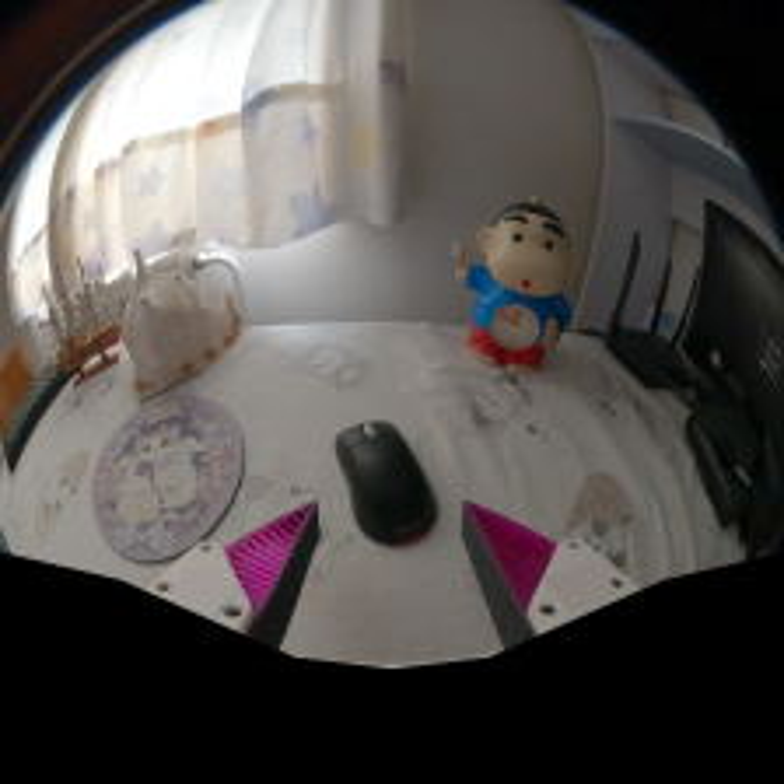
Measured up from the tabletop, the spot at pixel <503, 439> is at 0.000 m.
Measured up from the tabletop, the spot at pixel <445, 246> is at 0.071 m.
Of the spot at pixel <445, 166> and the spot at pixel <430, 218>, the spot at pixel <445, 166> is higher.
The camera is 0.238 m above the tabletop.
